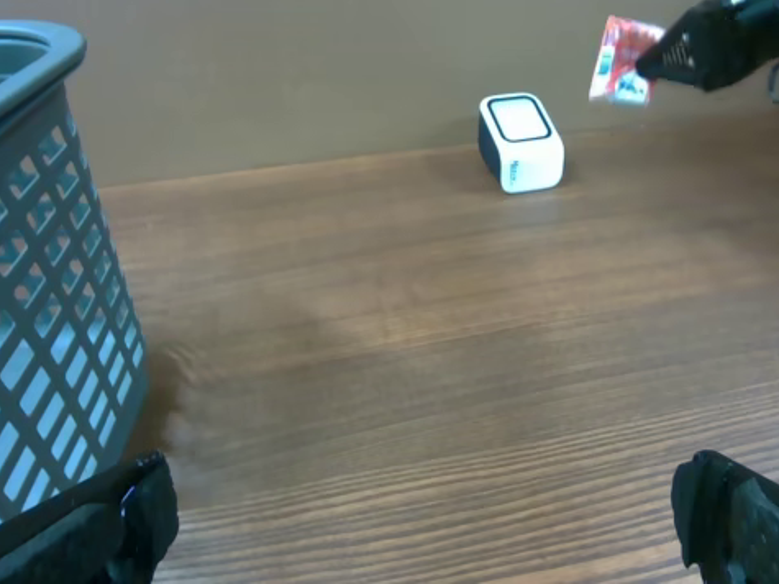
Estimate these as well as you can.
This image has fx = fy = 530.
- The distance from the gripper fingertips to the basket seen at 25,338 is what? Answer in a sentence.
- Measured from the fingertips, the basket seen at 25,338 is 11.1in away.
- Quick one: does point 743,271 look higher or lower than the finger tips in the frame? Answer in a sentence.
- Point 743,271 is higher in the frame.
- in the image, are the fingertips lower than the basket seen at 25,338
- Yes.
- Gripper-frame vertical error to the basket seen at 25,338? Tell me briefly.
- The gripper should go 2.9in down.
